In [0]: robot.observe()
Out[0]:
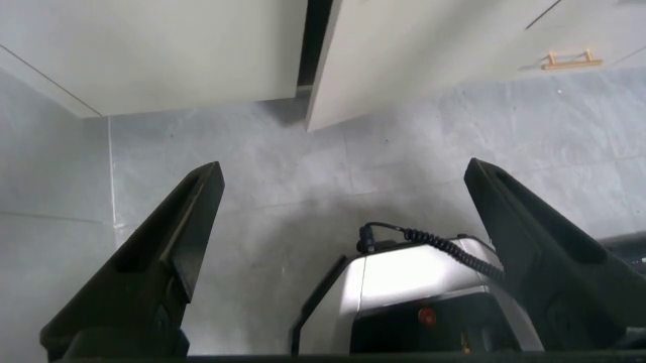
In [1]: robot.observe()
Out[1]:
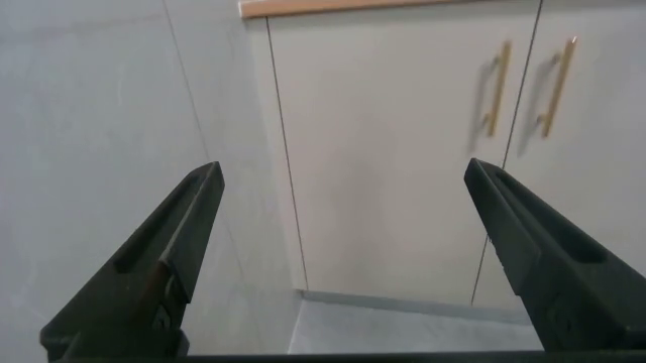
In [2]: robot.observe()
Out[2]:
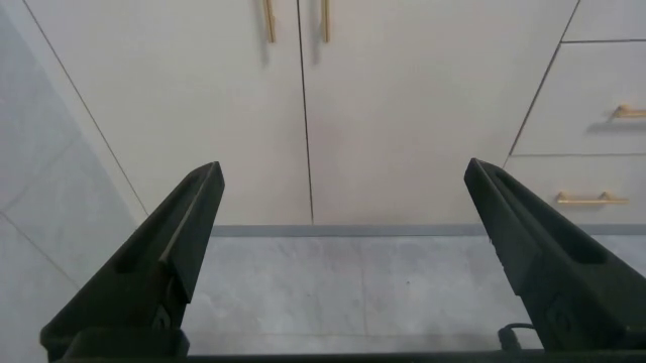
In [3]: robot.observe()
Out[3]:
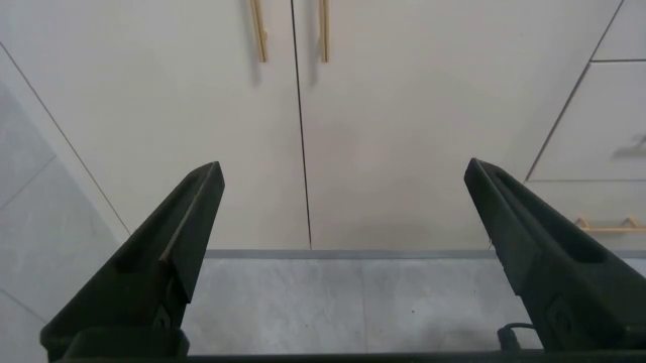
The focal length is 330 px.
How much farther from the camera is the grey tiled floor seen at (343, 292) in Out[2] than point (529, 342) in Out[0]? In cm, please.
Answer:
23.5 cm.
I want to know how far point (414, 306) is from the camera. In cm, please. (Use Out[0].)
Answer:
~55.9 cm.
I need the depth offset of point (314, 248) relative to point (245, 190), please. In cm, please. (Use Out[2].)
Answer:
~14.6 cm.
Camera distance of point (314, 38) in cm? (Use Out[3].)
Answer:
~43.0 cm.
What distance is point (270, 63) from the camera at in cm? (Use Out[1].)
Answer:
~56.5 cm.
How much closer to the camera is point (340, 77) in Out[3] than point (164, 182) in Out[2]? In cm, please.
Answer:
25.5 cm.
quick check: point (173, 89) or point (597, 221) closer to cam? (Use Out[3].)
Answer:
Point (173, 89).
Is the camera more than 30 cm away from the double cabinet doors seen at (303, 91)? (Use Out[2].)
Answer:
Yes.
